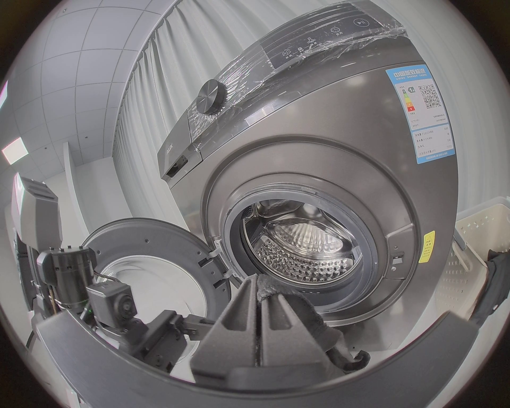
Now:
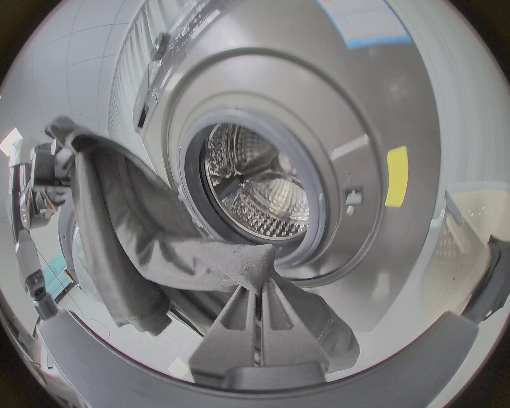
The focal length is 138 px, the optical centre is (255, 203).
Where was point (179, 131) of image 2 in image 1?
[227, 193]
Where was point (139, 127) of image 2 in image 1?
[168, 175]
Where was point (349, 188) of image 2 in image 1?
[395, 255]
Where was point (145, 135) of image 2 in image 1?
[175, 186]
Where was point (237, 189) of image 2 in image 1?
[260, 232]
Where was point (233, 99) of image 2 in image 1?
[306, 180]
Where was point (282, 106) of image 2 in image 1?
[354, 196]
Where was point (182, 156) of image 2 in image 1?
[231, 218]
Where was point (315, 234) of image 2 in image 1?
[364, 286]
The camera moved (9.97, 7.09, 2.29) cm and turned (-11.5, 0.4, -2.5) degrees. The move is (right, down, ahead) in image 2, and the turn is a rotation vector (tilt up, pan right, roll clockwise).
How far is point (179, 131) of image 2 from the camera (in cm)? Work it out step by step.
Match in image 1: (227, 193)
Lens distortion: too large to triangulate
Depth by eye ≈ 24.0 cm
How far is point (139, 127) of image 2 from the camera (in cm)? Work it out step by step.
Match in image 1: (168, 175)
Lens distortion: too large to triangulate
Depth by eye ≈ 30.2 cm
